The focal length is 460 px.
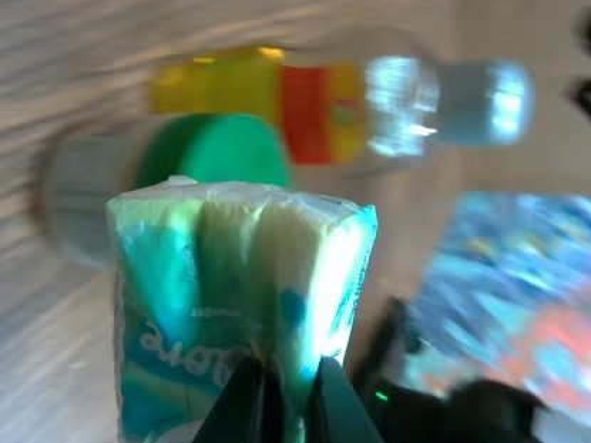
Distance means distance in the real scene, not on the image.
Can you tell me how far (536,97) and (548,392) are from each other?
0.691m

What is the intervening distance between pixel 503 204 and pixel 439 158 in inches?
10.41

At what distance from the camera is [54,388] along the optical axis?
0.648 ft

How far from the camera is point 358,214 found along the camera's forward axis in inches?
3.71

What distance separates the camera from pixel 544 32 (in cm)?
73.7

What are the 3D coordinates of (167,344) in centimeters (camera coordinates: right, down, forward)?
(-2.7, 2.6, 9.6)

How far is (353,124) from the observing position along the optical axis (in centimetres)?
18.1

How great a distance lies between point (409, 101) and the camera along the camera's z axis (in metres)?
0.172

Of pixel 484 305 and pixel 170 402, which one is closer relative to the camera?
pixel 170 402

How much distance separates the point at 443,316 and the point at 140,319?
1.114m

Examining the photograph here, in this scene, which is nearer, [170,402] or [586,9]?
[170,402]

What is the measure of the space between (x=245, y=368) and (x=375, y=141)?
4.64 inches

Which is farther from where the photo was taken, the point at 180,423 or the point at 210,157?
the point at 210,157

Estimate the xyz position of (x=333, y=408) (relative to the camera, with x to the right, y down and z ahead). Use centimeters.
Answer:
(0.6, 2.9, 7.2)

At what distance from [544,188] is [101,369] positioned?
0.851m

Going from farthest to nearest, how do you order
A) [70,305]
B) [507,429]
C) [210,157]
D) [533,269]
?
[533,269]
[507,429]
[70,305]
[210,157]

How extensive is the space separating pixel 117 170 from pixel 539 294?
100.6cm

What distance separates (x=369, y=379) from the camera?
48.7 cm

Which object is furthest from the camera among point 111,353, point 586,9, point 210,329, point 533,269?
point 533,269

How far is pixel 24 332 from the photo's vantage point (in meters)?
0.184

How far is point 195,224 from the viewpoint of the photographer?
91 millimetres

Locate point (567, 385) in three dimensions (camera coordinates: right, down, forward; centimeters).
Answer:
(60.2, 36.3, 104.7)

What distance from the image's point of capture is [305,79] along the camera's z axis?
18.8 cm
